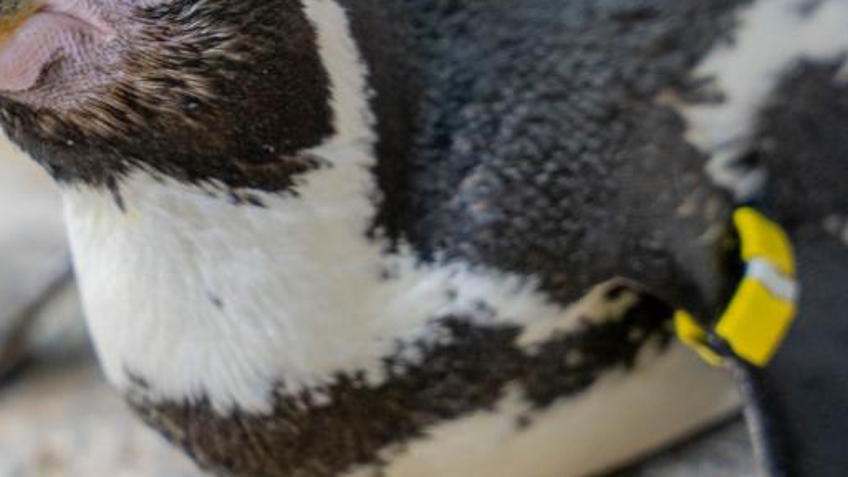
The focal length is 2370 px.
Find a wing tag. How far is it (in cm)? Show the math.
Location: (751, 297)
Opposite edges: (722, 365), (779, 227)
Apparent size = sqrt((779 - 722)**2 + (365 - 227)**2) = 149 px
True size ~ 3.3 cm
Depth = focal length * true size / apparent size = 2370 * 3.3 / 149 = 52.5 cm
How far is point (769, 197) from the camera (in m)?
0.542
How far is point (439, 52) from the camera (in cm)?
53.7
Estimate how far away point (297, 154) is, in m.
0.497
